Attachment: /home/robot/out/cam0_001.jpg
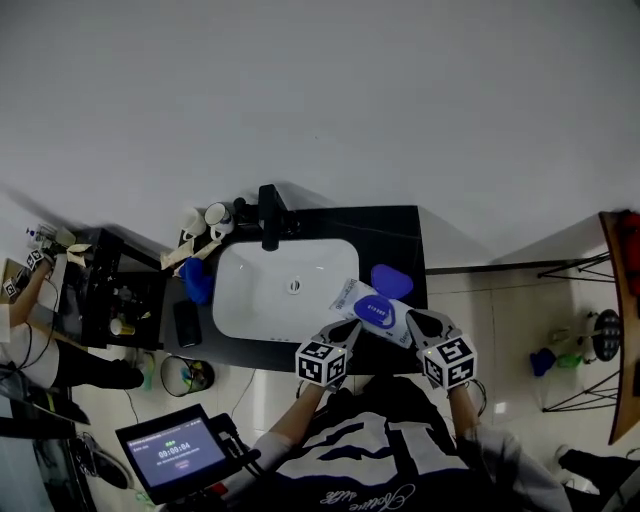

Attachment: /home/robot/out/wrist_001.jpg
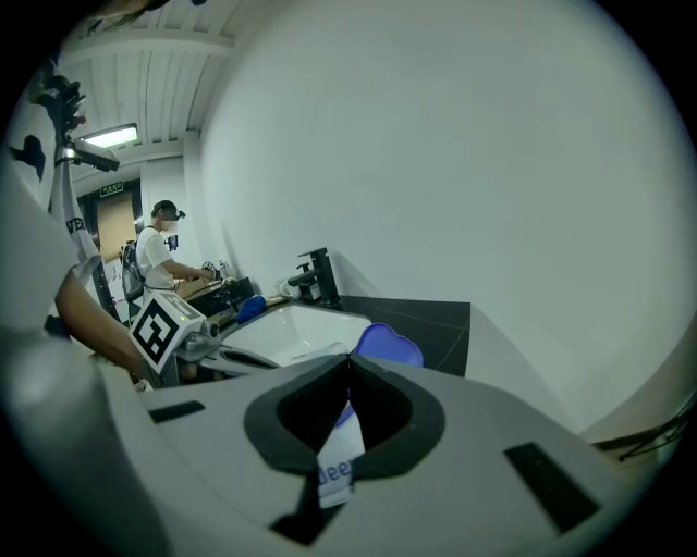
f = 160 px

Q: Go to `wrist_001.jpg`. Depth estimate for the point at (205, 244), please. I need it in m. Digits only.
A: 1.625
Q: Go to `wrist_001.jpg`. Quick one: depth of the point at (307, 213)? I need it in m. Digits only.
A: 0.553
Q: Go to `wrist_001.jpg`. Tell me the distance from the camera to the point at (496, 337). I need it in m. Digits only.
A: 0.308
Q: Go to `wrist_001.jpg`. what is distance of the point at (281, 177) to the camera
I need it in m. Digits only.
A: 0.582
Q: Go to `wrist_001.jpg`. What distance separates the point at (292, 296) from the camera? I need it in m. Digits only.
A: 0.657
